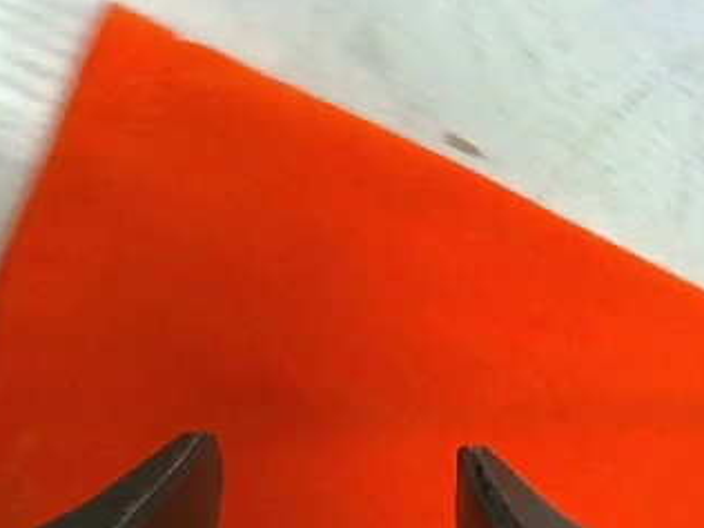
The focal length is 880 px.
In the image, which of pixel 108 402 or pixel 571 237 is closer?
pixel 108 402

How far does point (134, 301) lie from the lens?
0.678 ft

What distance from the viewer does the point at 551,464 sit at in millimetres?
255

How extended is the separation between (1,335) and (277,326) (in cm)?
6.5

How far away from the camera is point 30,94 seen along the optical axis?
198mm

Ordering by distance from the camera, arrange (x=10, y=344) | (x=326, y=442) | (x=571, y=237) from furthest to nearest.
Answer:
(x=571, y=237), (x=326, y=442), (x=10, y=344)

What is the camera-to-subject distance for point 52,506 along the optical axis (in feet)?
0.674

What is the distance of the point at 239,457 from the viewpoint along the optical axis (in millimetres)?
220

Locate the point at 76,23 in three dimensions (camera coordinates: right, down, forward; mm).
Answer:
(-61, -53, 201)

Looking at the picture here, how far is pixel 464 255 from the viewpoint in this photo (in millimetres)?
238

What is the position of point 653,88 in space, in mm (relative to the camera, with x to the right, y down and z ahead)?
(88, -51, 260)

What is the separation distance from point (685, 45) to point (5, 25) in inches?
7.30

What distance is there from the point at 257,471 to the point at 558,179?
116 millimetres

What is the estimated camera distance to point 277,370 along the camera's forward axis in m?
0.221

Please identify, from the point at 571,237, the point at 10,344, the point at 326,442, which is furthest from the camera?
the point at 571,237

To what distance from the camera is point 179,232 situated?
0.209m

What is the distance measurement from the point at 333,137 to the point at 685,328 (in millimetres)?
128

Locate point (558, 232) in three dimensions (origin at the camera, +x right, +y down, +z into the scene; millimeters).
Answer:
(59, -8, 251)

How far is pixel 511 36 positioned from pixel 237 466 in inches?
5.30

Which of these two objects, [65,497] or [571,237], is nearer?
[65,497]

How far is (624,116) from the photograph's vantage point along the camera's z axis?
0.257 meters

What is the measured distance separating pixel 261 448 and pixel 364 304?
1.80 inches

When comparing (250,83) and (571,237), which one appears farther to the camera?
(571,237)
